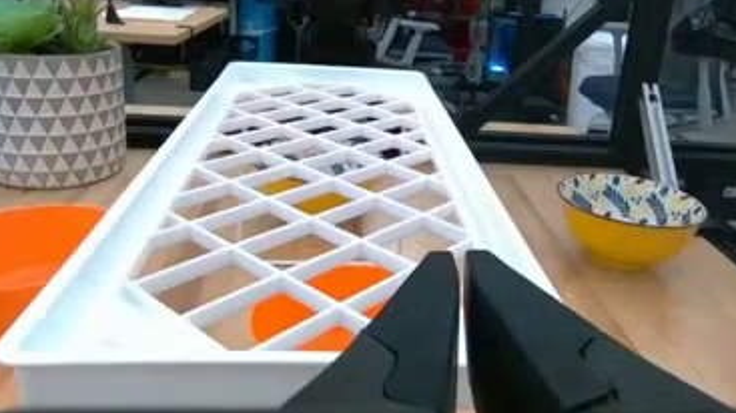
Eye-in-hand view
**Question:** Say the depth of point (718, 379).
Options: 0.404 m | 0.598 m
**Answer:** 0.404 m

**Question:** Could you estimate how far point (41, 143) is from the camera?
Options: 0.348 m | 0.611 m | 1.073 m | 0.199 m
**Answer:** 0.611 m

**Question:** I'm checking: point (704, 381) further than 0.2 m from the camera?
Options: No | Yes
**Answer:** Yes

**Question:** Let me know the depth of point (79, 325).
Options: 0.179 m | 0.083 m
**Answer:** 0.179 m

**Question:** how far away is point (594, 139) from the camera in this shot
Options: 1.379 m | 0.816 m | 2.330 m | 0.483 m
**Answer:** 0.816 m

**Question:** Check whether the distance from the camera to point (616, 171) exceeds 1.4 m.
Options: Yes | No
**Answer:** No

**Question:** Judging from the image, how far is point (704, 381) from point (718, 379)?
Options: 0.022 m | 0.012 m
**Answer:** 0.012 m

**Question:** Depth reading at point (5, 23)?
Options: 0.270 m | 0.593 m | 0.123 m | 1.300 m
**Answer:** 0.593 m

